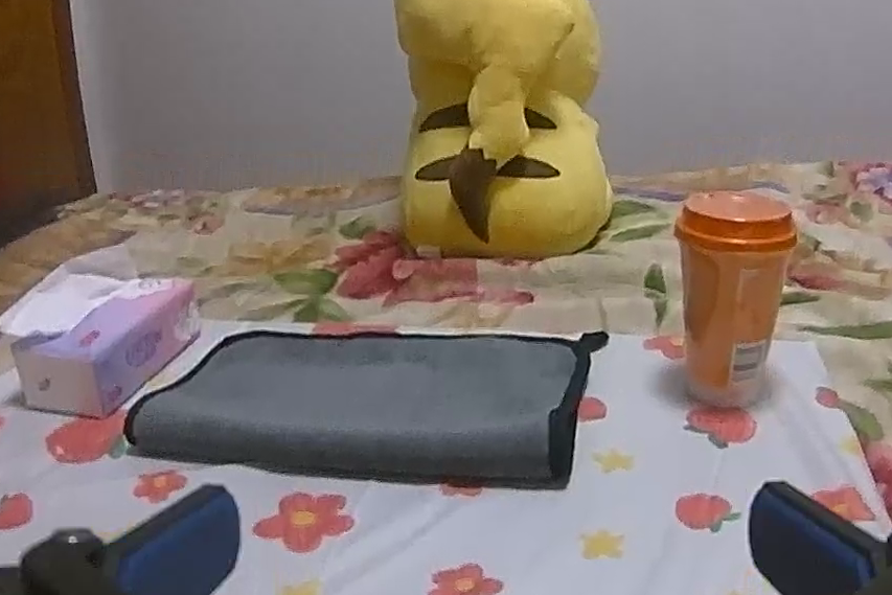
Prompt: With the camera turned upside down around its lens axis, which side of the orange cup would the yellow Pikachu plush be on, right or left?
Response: right

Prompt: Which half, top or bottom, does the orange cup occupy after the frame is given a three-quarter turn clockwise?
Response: top

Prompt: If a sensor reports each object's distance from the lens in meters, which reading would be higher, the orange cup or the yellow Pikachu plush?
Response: the yellow Pikachu plush

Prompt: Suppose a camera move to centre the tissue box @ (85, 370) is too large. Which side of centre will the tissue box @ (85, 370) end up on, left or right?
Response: right

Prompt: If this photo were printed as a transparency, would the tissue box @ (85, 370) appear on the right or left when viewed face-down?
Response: right

